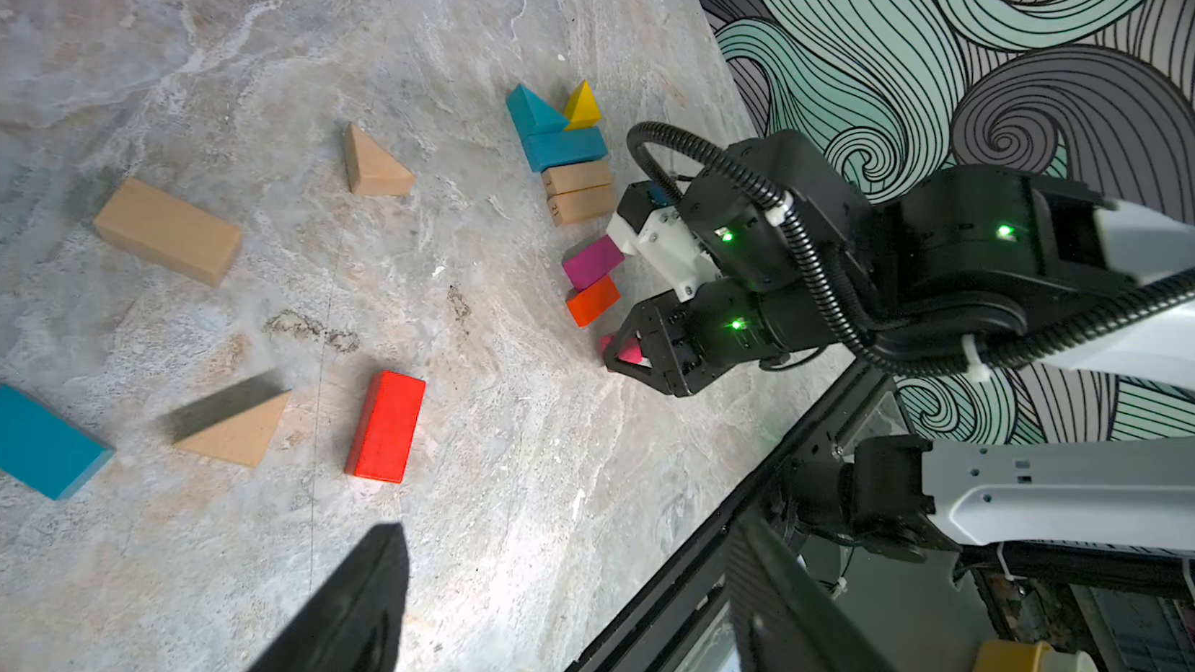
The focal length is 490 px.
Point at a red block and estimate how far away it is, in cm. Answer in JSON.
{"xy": [378, 457], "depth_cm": 28.7}
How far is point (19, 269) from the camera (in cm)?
24.7
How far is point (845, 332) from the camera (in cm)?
25.0
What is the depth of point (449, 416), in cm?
34.5
